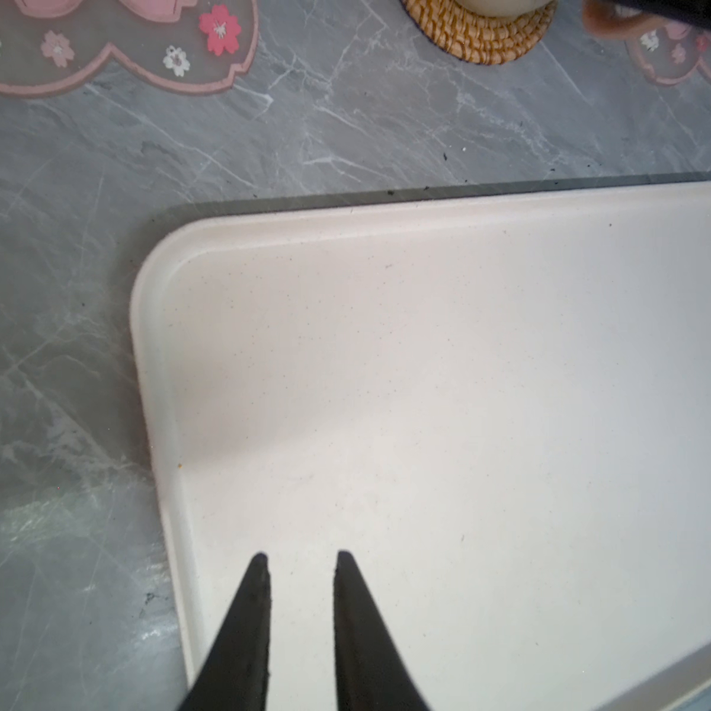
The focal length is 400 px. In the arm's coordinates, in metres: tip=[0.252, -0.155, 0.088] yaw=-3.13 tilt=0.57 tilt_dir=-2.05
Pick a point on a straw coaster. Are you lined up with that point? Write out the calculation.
Straw coaster: at (484, 40)
Where the gripper would land: (245, 486)
Offset right in the image ≈ 0.116 m
Offset up in the image ≈ 0.197 m
Image right, in the arm's axes = (cos(yaw), sin(yaw)) = (cos(-3.13), sin(-3.13)) = (-1.000, -0.012)
Image up, in the arm's axes = (-sin(yaw), cos(yaw)) = (0.012, -1.000)
Move = offset right · image right + offset up · image up = 0.116 · (-1.000, -0.012) + 0.197 · (0.012, -1.000) = (-0.114, -0.198) m
Goal = tip + move = (0.252, -0.155) + (-0.114, -0.198) = (0.138, -0.353) m
Length of the move = √((-0.114)² + (-0.198)²) = 0.228 m
Lined up (within 0.02 m)? 0.228 ≥ 0.02, so no
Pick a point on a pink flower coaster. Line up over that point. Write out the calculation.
Pink flower coaster: at (34, 48)
Where the gripper would land: (245, 486)
Offset right in the image ≈ -0.077 m
Offset up in the image ≈ 0.154 m
Image right, in the arm's axes = (cos(yaw), sin(yaw)) = (cos(-3.13), sin(-3.13)) = (-1.000, -0.012)
Image up, in the arm's axes = (-sin(yaw), cos(yaw)) = (0.012, -1.000)
Move = offset right · image right + offset up · image up = -0.077 · (-1.000, -0.012) + 0.154 · (0.012, -1.000) = (0.079, -0.153) m
Goal = tip + move = (0.252, -0.155) + (0.079, -0.153) = (0.331, -0.308) m
Length of the move = √(0.079² + (-0.153)²) = 0.172 m
Already lined up (within 0.02 m)? 0.172 ≥ 0.02, so no
